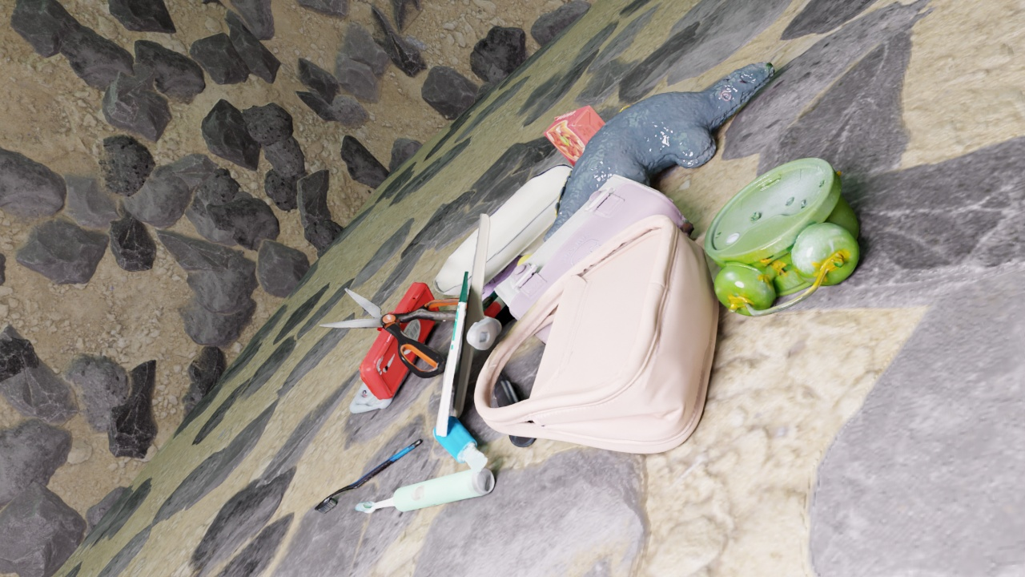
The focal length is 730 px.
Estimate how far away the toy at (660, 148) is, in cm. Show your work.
Endpoints: (546, 237), (773, 67)
Actual size ≈ 35.7 cm
Size in pixels = √((773 − 546)² + (237 − 67)²) = 284 px
Distance from the camera = focal length × actual size ÷ size in pixels = 730 × 35.7 ÷ 284 = 91.8 cm
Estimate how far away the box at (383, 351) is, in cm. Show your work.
Endpoints: (425, 283), (354, 414)
Actual size ≈ 23.1 cm
Size in pixels = √((425 − 354)² + (414 − 283)²) = 149 px
Distance from the camera = focal length × actual size ÷ size in pixels = 730 × 23.1 ÷ 149 = 113.2 cm
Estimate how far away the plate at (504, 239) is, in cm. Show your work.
Endpoints: (441, 292), (571, 167)
Actual size ≈ 26.4 cm
Size in pixels = √((571 − 441)² + (292 − 167)²) = 180 px
Distance from the camera = focal length × actual size ÷ size in pixels = 730 × 26.4 ÷ 180 = 107.1 cm
